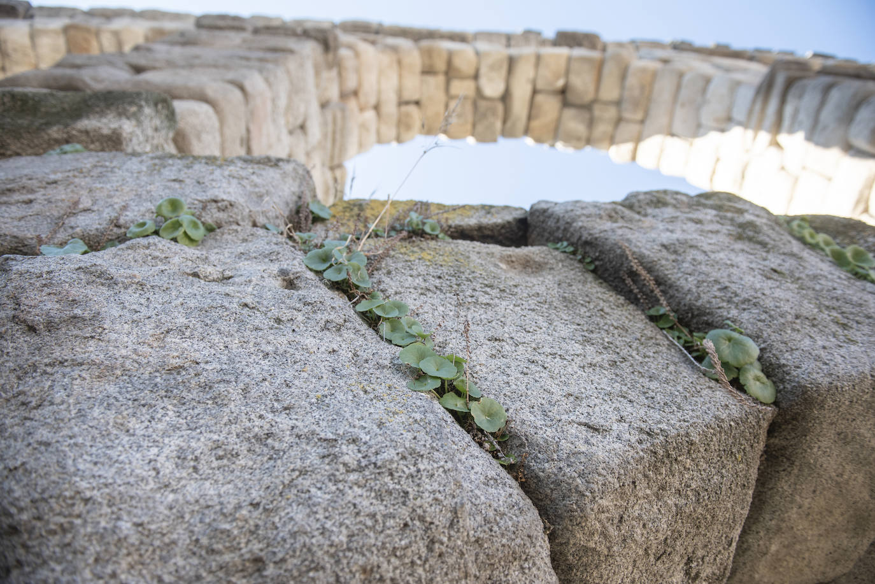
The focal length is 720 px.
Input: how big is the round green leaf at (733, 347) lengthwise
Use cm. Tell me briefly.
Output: 4.5 centimetres.
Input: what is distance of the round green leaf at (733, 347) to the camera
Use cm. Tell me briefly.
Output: I'd say 59.1 centimetres.
